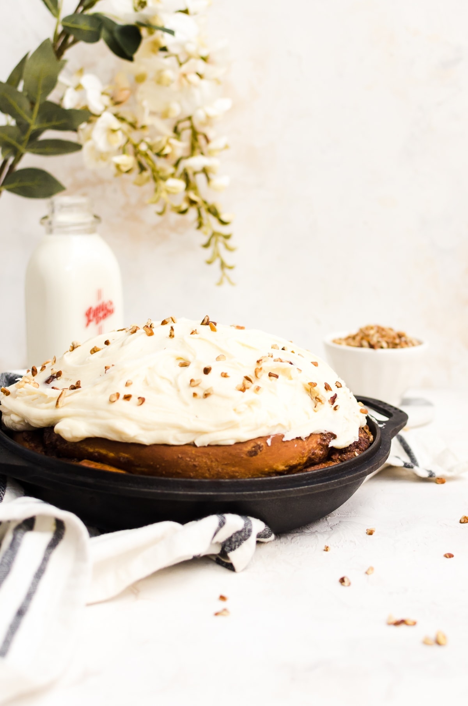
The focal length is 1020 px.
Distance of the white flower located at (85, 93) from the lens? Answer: Close to 91.0 cm.
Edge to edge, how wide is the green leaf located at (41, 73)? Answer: Something like 2.8 cm.
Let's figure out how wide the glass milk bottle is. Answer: I'd put it at 8.1 cm.
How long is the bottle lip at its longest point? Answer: About 4.8 cm.
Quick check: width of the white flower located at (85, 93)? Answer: Maybe 4.4 cm.
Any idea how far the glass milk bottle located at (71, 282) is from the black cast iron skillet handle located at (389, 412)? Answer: Somewhere around 29.7 cm.
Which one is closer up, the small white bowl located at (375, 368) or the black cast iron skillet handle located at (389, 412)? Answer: Pretty sure it's the black cast iron skillet handle.
